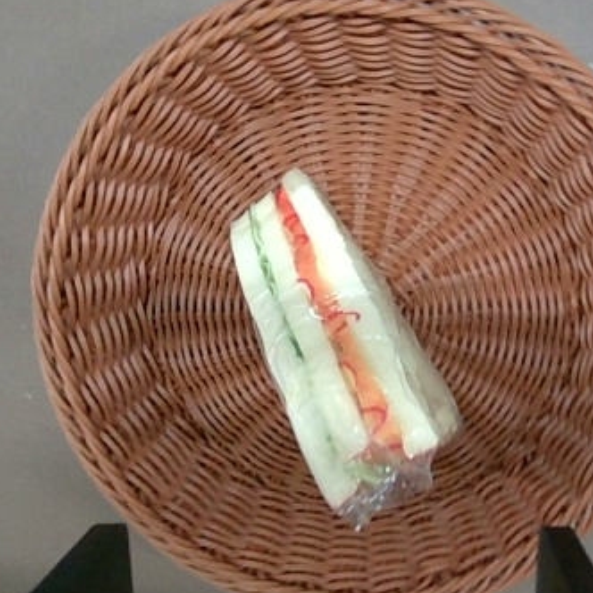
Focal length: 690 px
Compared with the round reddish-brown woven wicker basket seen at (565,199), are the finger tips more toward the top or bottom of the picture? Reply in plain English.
The finger tips are nearer the bottom of the picture than the round reddish-brown woven wicker basket seen at (565,199).
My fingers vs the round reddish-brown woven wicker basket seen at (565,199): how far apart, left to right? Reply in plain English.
Maybe 9.7 cm to the right.
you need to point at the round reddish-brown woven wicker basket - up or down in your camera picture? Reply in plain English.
Move the hand up.
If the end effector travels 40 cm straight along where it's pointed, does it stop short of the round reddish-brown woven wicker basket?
Nope.
